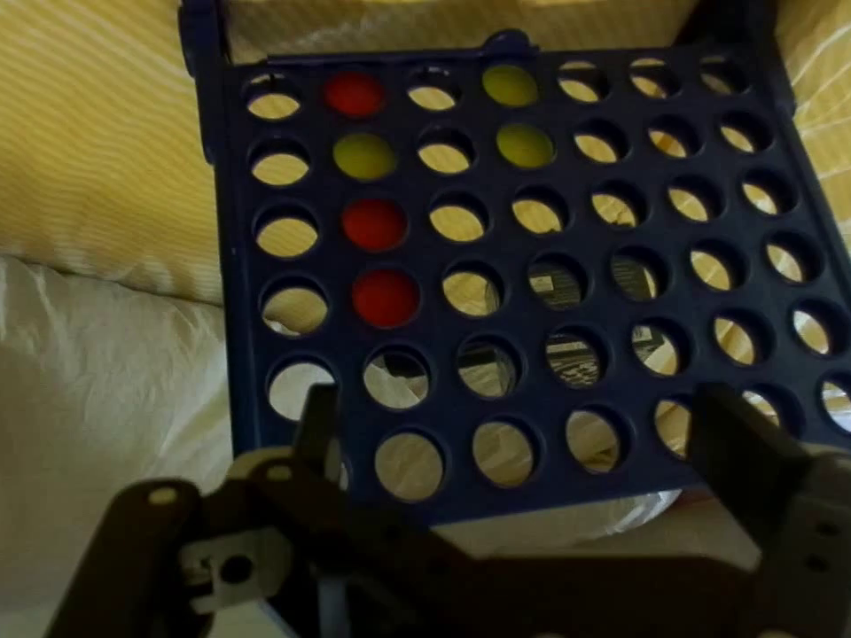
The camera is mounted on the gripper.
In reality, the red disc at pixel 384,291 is 2.5 centimetres wide.
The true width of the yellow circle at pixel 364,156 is 2.5 centimetres.
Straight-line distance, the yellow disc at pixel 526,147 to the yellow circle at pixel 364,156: 6.7 centimetres.
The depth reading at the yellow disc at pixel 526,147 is 27.0 centimetres.
